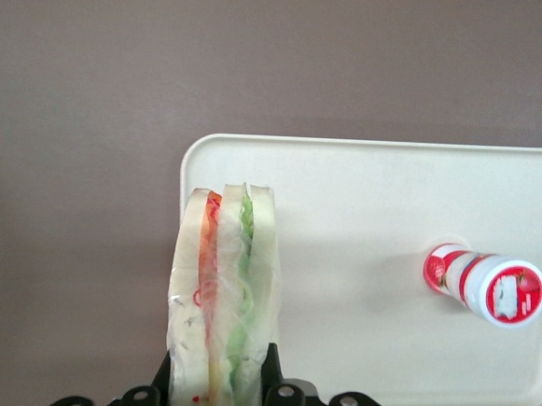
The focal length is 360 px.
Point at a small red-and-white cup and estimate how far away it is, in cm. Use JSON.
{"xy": [485, 287], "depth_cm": 26.4}
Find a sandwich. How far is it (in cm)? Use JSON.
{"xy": [226, 309], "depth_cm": 14.8}
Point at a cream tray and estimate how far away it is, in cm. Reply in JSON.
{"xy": [365, 243], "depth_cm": 33.6}
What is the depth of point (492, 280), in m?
0.263
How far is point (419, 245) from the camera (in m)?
0.340
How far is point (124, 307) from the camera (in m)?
0.329
